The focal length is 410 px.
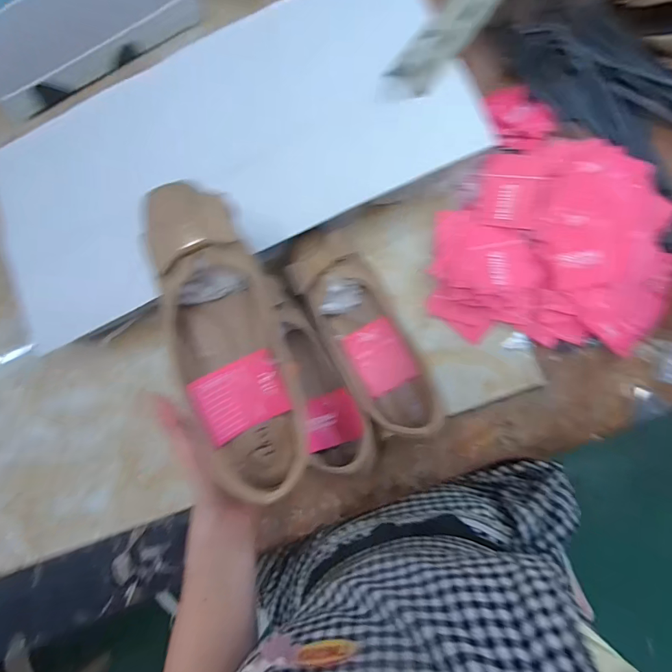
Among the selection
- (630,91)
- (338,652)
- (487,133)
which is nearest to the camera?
(338,652)

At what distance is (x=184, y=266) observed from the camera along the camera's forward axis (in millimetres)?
300

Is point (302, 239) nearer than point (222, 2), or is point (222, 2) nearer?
point (302, 239)

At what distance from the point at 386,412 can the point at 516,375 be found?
141 mm

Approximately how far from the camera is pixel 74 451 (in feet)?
1.718

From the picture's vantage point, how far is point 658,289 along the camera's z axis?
0.411 m

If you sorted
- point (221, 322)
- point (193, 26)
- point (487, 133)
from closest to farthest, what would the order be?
point (221, 322) → point (487, 133) → point (193, 26)

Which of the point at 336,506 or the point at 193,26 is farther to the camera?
the point at 193,26

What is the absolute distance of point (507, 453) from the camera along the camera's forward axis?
1.448ft

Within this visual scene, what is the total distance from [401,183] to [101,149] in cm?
41.2

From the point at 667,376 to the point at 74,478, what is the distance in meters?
0.693

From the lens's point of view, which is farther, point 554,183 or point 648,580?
point 648,580

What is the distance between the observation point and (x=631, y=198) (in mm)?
406

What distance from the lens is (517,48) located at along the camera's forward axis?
46.9cm

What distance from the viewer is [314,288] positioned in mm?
434

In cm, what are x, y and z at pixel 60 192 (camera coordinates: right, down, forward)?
(-35.2, -18.3, 50.7)

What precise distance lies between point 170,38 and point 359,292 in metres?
0.491

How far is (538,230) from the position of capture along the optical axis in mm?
415

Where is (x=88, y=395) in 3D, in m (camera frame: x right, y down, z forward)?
(-0.317, 0.075, 0.519)

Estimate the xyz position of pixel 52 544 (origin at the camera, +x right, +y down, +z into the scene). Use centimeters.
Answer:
(-35.5, 26.0, 51.4)

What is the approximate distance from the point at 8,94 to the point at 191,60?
11.30 inches

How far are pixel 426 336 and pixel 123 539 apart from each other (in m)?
0.442

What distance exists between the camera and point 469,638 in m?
0.248
